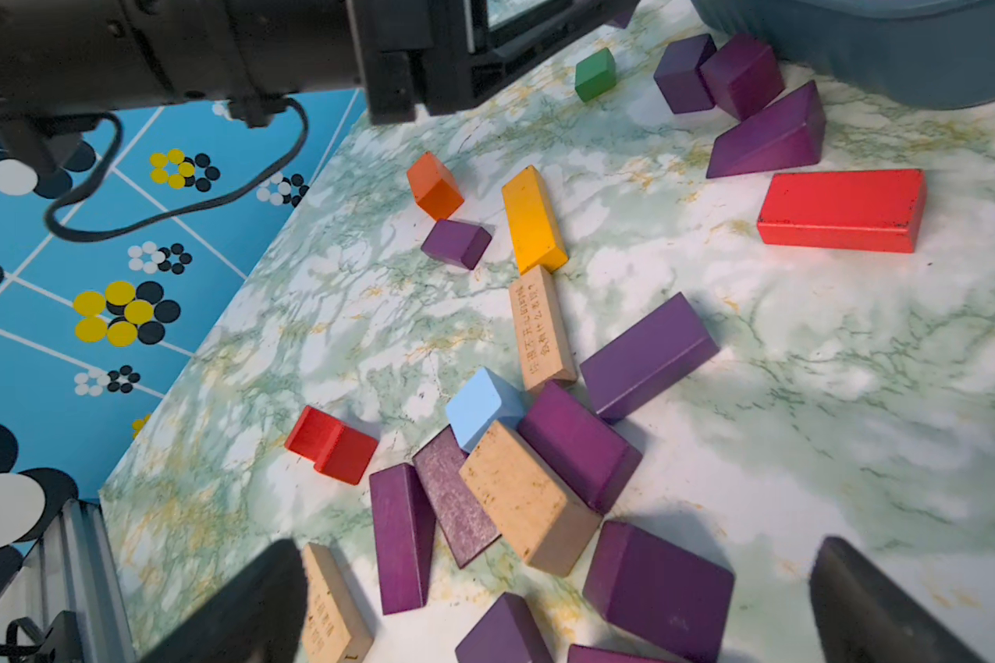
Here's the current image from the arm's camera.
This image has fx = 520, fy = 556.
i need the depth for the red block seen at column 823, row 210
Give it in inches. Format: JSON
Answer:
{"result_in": 8.8}
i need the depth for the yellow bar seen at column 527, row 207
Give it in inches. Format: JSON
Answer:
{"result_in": 13.7}
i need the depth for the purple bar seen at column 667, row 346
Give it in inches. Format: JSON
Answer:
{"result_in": 9.1}
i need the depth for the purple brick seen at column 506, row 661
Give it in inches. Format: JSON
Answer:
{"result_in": 7.8}
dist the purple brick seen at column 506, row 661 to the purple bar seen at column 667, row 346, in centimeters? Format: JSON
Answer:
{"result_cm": 13.2}
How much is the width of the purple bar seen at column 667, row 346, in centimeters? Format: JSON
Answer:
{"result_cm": 3.0}
